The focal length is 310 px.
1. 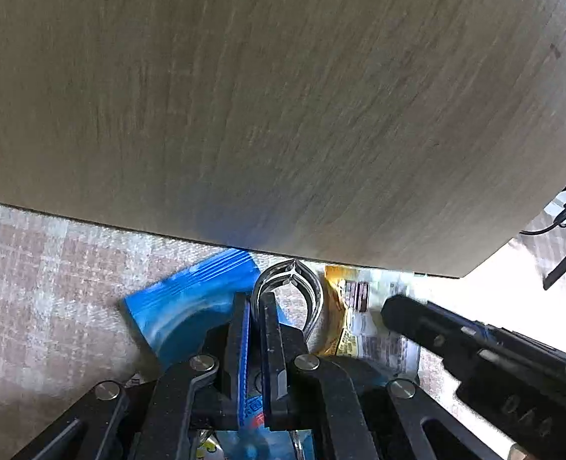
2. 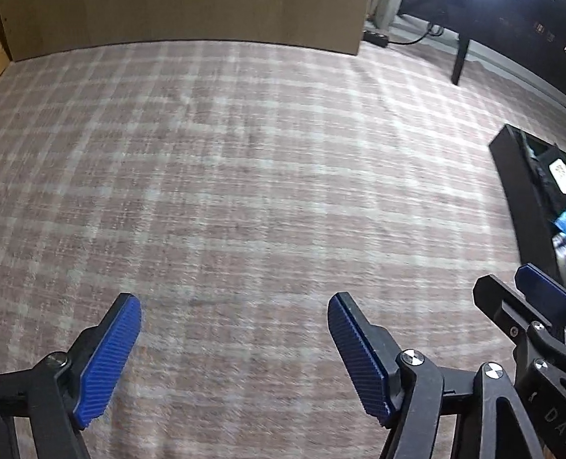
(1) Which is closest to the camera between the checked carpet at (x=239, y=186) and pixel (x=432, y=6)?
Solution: checked carpet at (x=239, y=186)
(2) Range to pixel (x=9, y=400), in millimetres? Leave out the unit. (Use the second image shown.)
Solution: 44
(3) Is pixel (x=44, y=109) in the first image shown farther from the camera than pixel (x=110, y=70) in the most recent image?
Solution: no
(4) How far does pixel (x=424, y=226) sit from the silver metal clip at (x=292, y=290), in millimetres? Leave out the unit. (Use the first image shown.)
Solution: 66
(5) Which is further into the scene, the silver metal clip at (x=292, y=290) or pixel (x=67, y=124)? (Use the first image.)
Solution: silver metal clip at (x=292, y=290)
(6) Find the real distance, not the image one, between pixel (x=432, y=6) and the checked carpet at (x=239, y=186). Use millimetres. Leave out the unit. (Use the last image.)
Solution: 472
